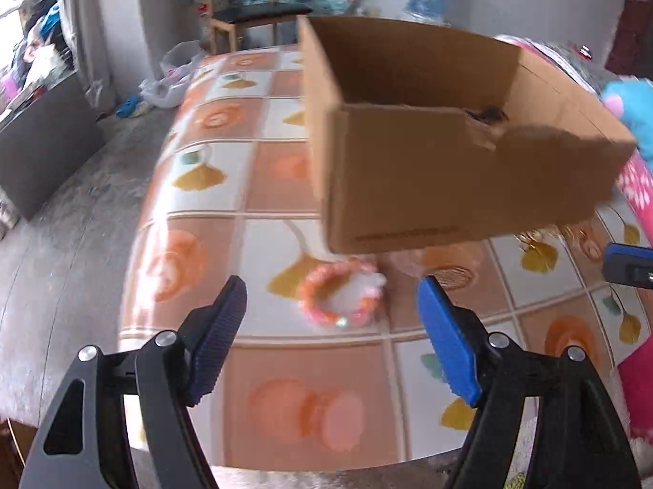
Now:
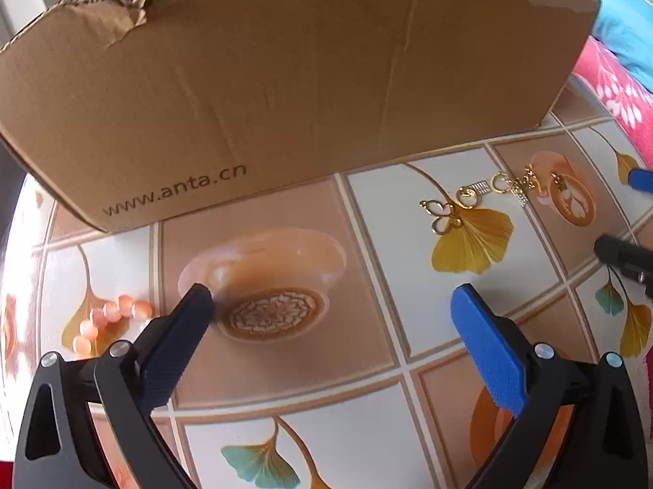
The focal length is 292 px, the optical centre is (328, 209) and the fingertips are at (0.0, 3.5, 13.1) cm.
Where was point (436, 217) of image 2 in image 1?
[522, 242]
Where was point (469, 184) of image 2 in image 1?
[538, 230]
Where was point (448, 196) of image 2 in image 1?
[527, 234]
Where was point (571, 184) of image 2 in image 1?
[591, 239]
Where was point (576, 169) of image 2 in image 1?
[595, 231]
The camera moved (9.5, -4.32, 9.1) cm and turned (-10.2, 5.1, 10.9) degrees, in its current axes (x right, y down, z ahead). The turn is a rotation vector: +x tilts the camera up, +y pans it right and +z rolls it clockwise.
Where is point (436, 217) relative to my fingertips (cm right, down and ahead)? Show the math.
Same point in image 1: (522, 242)
Lens distortion: large, but it has little effect on this depth
Corrected for the turn = (522, 242) rotated by (10.2, -5.1, -10.9) degrees = (485, 157)
Parallax in y = 157 - 217 = -60 px
Pixels from centre = 157 - 209 = -52 px
Depth = (focal length · move down - pixels from centre · move ahead) / parallax = (292 · (-4.32) - (-52) · 9.1) / (-60) = (-1261.44 - (-473.2)) / (-60) = -788.24 / (-60) = 13.1 cm
Right of the camera ≈ 5.1 cm
Down from the camera ≈ 0.4 cm
Offset = (right, down, depth) - fingertips = (5.1, 0.4, 13.1) - (0.0, 3.5, 13.1) = (5.1, -3.1, 0.0) cm
Between the fingers? no
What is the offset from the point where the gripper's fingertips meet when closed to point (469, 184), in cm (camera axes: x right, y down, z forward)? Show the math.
Same point in image 1: (538, 230)
Lens distortion: too large to triangulate
Depth ≈ 14.0 cm
Right of the camera ≈ 7.4 cm
Down from the camera ≈ -1.3 cm
Offset = (right, down, depth) - fingertips = (7.4, -1.3, 14.0) - (0.0, 3.5, 13.1) = (7.4, -4.8, 0.9) cm
Between the fingers? no
